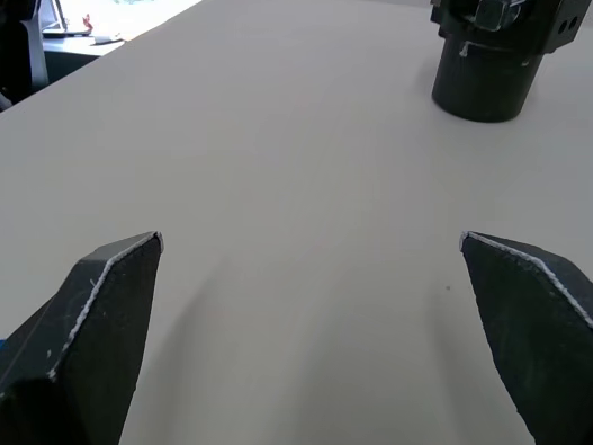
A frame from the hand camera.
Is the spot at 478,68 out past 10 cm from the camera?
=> yes
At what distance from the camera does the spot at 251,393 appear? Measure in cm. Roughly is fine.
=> 12 cm from the camera.
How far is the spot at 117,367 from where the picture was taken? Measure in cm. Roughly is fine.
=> The camera is 7 cm from the spot at 117,367.
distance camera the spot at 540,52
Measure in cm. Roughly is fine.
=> The depth is 21 cm.
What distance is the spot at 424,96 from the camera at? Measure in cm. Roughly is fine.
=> Approximately 25 cm.
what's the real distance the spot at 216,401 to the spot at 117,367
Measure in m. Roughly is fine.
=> That's roughly 0.05 m.
